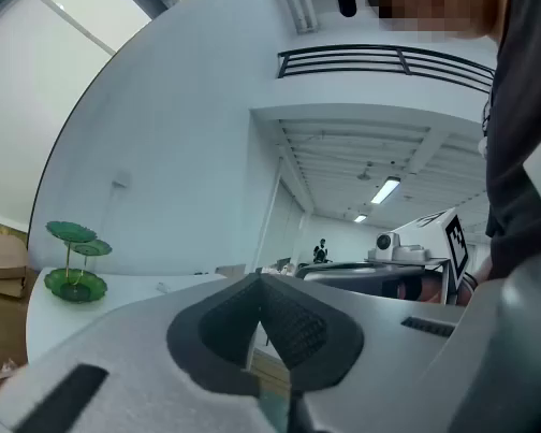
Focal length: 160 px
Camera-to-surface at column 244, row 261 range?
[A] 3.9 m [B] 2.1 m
B
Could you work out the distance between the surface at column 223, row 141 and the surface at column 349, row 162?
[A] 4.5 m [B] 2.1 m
B
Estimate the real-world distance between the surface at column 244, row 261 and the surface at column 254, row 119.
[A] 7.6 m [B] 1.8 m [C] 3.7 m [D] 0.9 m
B
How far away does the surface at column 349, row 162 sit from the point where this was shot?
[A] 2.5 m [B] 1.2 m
A
